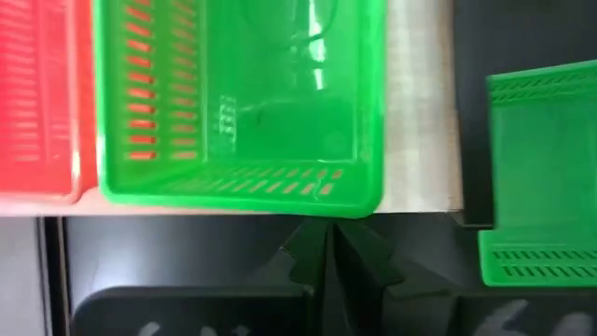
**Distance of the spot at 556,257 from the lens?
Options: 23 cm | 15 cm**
23 cm

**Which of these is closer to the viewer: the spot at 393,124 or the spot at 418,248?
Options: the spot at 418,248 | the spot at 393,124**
the spot at 393,124

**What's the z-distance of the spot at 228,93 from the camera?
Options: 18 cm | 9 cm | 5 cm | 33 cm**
18 cm

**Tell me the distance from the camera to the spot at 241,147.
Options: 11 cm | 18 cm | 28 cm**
18 cm

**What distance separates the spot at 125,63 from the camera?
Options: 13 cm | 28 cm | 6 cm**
13 cm

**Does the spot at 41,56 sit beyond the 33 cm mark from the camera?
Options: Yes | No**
No

